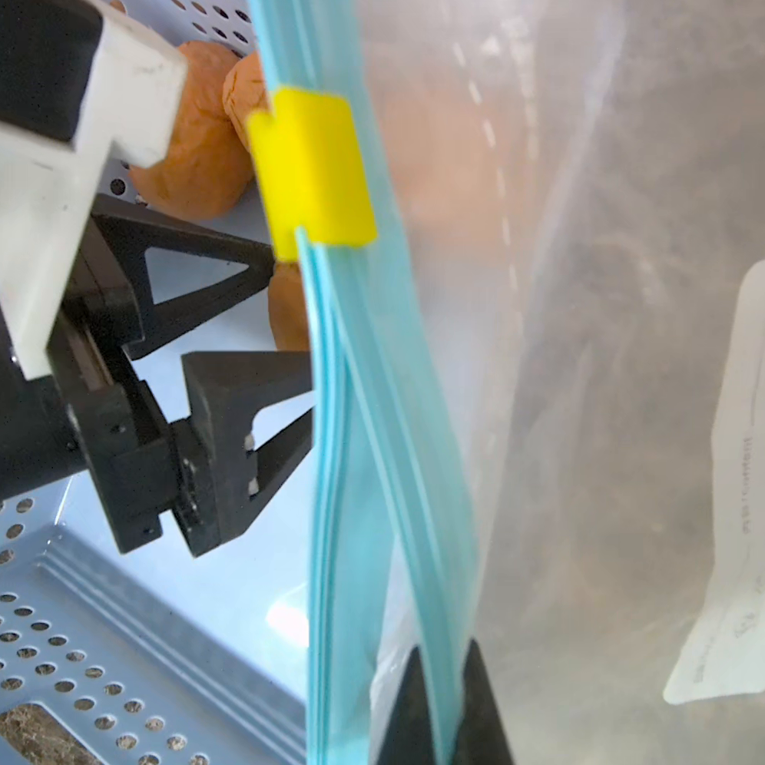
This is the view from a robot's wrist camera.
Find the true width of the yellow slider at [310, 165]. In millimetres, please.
15 millimetres
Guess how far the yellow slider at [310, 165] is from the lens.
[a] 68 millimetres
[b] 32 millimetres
a
